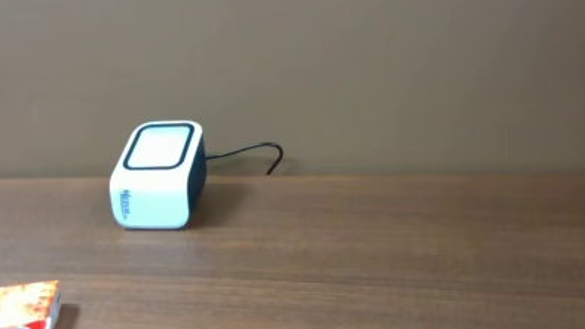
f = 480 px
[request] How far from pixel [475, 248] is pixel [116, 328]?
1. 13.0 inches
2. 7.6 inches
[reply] 1
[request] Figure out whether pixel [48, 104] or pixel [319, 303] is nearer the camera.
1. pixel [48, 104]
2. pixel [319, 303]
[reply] 2
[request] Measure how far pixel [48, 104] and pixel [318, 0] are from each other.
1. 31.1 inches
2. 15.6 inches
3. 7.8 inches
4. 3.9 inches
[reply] 2
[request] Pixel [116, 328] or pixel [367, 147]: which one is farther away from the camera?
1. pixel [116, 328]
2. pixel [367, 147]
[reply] 2
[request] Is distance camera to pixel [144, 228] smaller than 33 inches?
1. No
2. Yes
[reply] 2
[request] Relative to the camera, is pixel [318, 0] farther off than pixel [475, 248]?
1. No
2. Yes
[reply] 2
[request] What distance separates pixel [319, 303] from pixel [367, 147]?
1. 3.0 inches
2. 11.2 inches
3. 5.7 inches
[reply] 2
